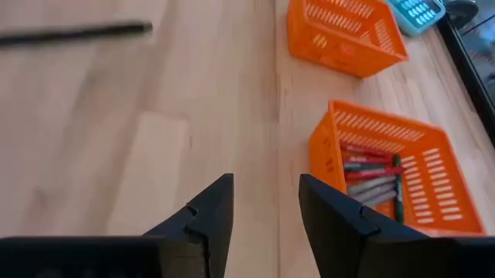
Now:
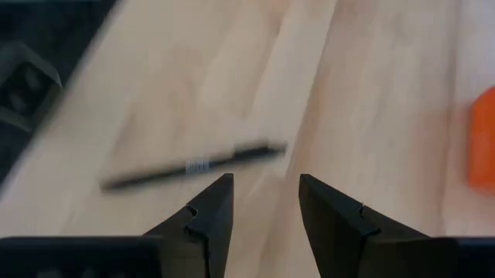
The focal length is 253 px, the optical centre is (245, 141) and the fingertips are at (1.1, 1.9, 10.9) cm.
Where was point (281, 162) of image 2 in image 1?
[149, 38]
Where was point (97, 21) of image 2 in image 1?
out of view
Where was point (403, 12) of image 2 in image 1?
out of view
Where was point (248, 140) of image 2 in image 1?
[121, 19]
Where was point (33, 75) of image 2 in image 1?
out of view
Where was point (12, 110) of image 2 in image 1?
out of view
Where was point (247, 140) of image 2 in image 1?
[120, 19]
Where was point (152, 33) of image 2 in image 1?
out of view
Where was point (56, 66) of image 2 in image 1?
out of view
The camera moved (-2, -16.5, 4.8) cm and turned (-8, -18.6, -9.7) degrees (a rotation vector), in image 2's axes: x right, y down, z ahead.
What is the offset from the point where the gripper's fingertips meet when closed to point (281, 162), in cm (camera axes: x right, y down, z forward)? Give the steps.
Same point in image 1: (149, 38)
Lens distortion: small
Without the rotation = (149, 38) rotated by (8, 18.6, 9.7) degrees = (253, -7)
Shift in y = -7 - 162 = -169 px
Pixels from centre = -7 - 141 = -148 px
Depth = (focal length * move down - pixels from centre * move ahead) / shift = (253 * (-16.5) - (-148) * 4.8) / (-169) = (-4174.5 - (-710.4)) / (-169) = -3464.1 / (-169) = 20.5 cm
Right of the camera = (x - centre x) * depth / focal length = (281 - 245) * 20.5 / 253 = 2.9 cm
Down from the camera = (y - centre y) * depth / focal length = (162 - 141) * 20.5 / 253 = 1.7 cm
From the fingertips = (right, down, depth) - fingertips = (2.9, 1.7, 20.5) - (1.1, 1.9, 10.9) = (1.8, -0.2, 9.6) cm
Between the fingers? no
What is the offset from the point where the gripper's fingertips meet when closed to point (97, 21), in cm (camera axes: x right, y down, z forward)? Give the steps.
Same point in image 1: out of view, so can't triangulate
Estimated depth ~ 21.8 cm
Right of the camera ~ -12.9 cm
Down from the camera ~ -10.5 cm
From the fingertips = (right, down, depth) - fingertips = (-12.9, -10.5, 21.8) - (1.1, 1.9, 10.9) = (-14.0, -12.4, 10.9) cm
Between the fingers? no
